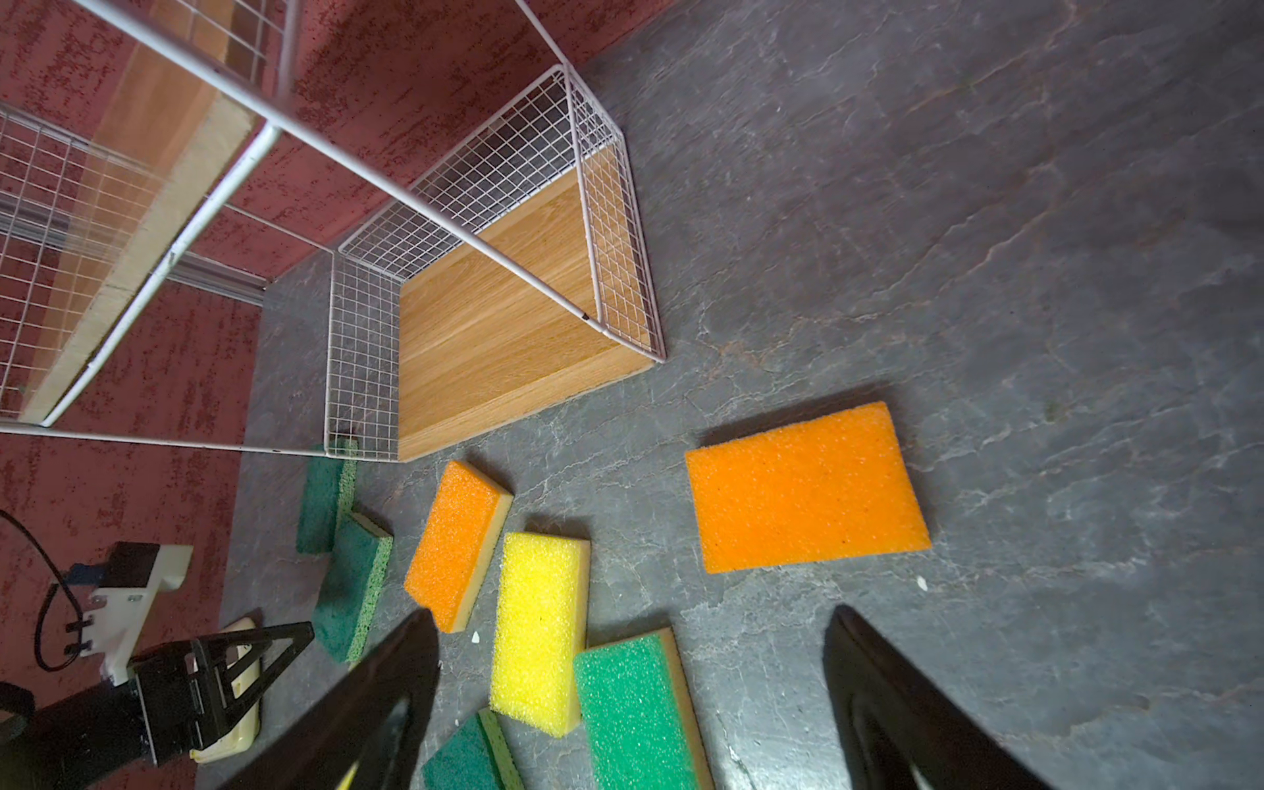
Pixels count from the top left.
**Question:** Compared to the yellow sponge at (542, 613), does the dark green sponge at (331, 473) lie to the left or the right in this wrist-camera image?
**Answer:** left

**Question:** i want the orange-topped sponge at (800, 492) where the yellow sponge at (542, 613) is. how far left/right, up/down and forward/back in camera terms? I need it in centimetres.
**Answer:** 15.4 cm left, 9.5 cm down, 6.9 cm forward

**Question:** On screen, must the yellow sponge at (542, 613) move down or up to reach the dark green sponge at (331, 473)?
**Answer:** up

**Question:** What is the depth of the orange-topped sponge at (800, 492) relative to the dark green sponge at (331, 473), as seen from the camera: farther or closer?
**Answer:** closer

